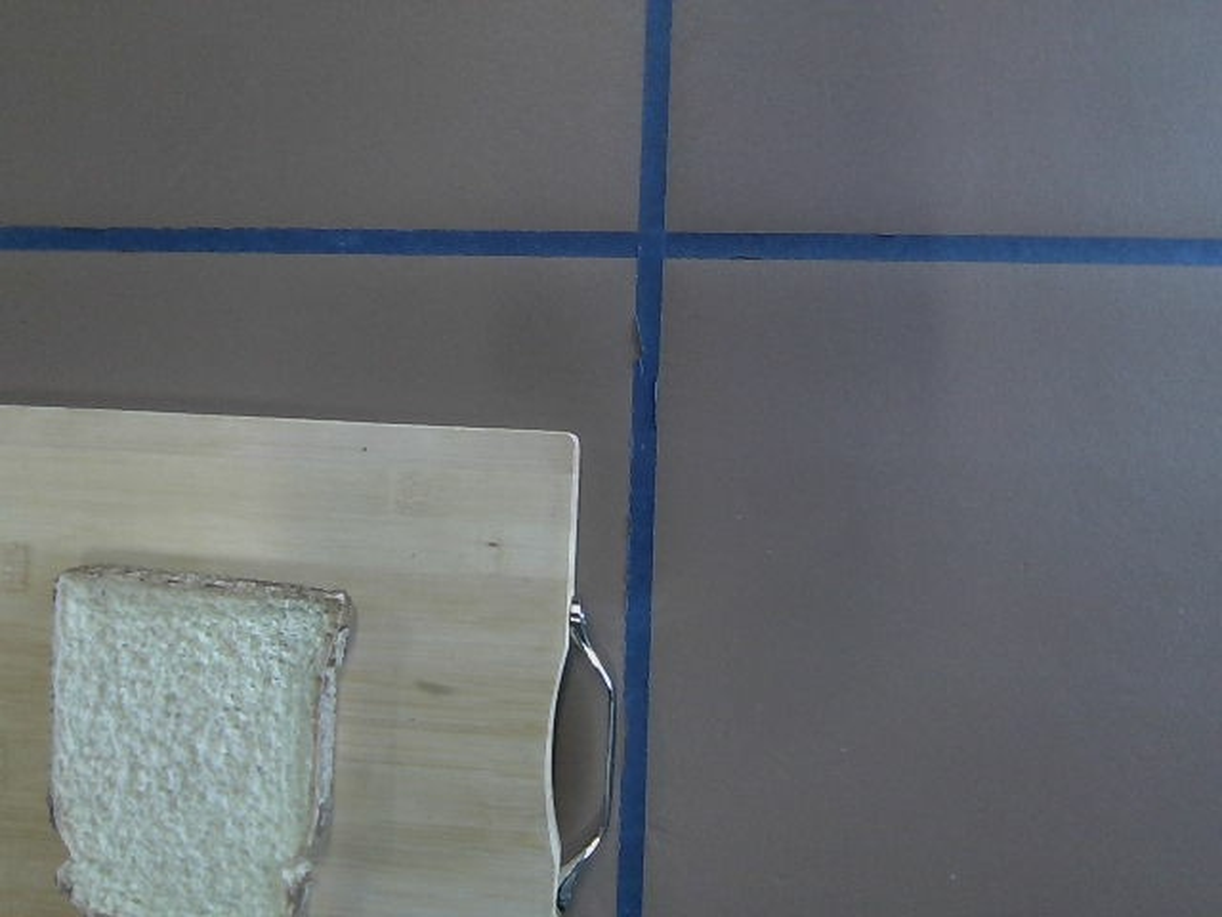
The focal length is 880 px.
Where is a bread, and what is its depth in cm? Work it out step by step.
Location: (193, 734)
Edges: (50, 737), (333, 756)
Apparent span = √((333 − 50)² + (756 − 737)²) = 284 px
Physical span ≈ 10.9 cm
Depth = focal length × physical span ÷ apparent span = 880 × 10.9 ÷ 284 = 33.8 cm
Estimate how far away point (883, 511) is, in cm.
34.0
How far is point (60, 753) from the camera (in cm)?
33.6
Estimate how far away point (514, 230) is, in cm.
35.2
